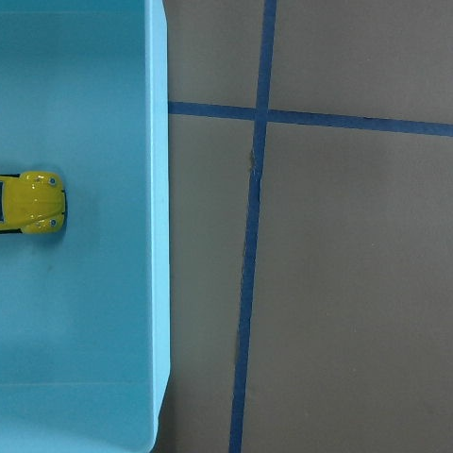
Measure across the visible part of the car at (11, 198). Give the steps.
Physical size: about 4.4 cm
Edges: (11, 175), (11, 232)
Size in the image = 232 - 175 = 57 px
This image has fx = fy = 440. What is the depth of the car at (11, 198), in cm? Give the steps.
Distance from the camera = focal length * physical size / size in the image = 440 * 4.4 / 57 = 34.0 cm
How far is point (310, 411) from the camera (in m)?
0.36
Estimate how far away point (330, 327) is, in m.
0.37
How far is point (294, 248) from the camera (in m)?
0.36
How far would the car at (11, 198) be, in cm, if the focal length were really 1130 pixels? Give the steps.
Distance from the camera = focal length * physical size / size in the image = 1130 * 4.4 / 57 = 87.2 cm
